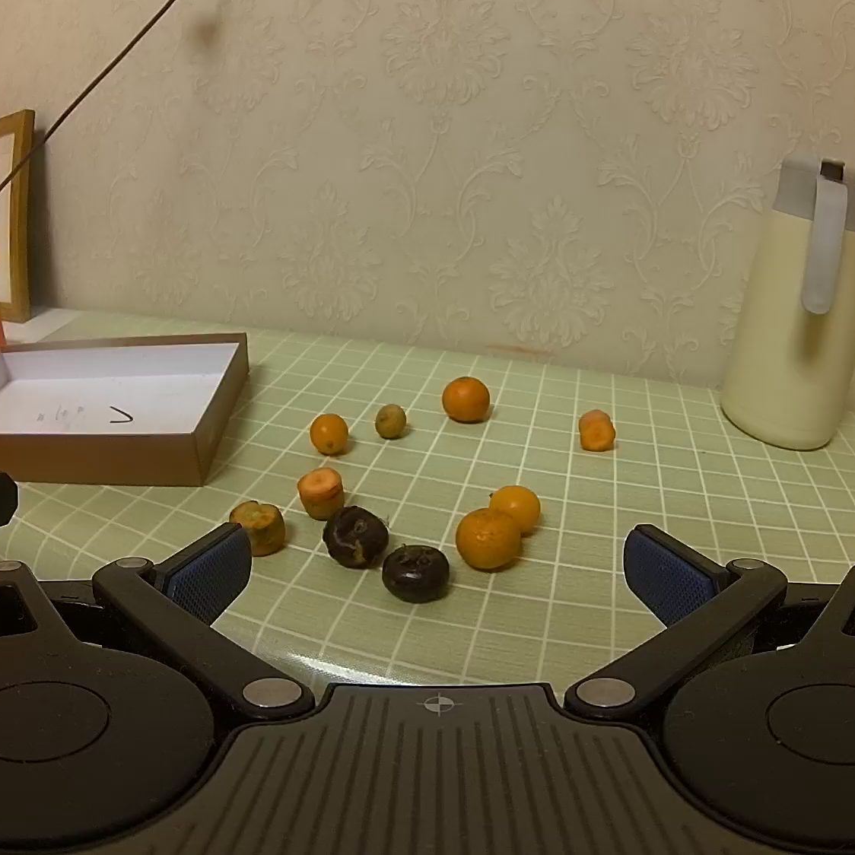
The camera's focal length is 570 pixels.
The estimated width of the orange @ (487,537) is 1.6 inches.
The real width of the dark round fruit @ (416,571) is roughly 1.5 inches.
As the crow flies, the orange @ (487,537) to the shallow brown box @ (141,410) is 14.6 inches.
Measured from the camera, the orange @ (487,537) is 13.1 inches away.
